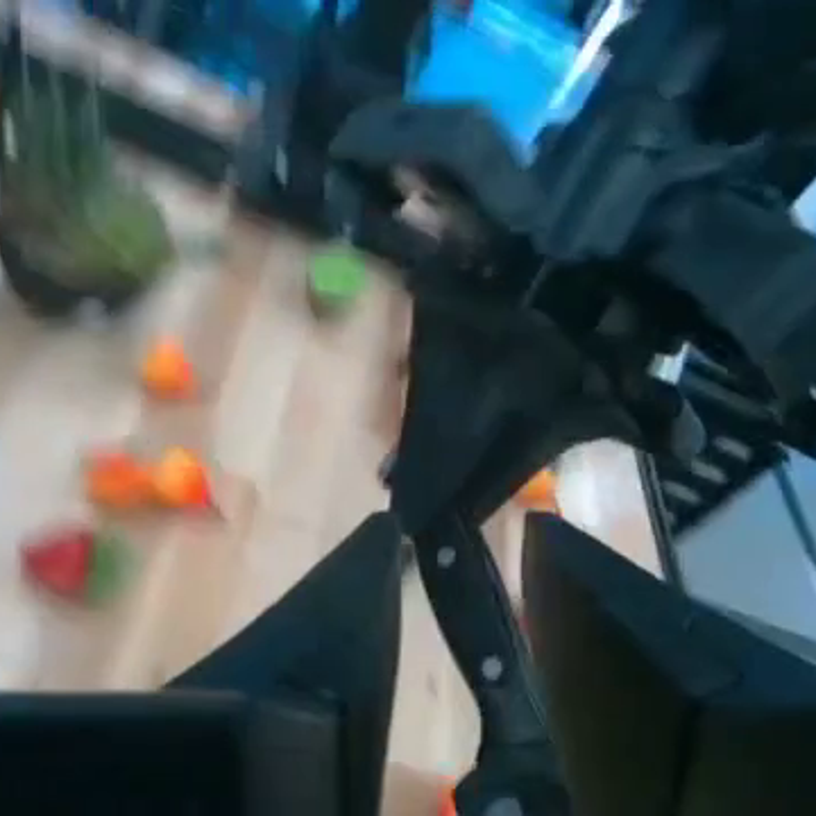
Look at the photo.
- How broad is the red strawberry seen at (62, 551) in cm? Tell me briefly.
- Somewhere near 3.2 cm.
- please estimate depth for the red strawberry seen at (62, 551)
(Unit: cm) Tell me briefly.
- The camera is 34.5 cm from the red strawberry seen at (62, 551).
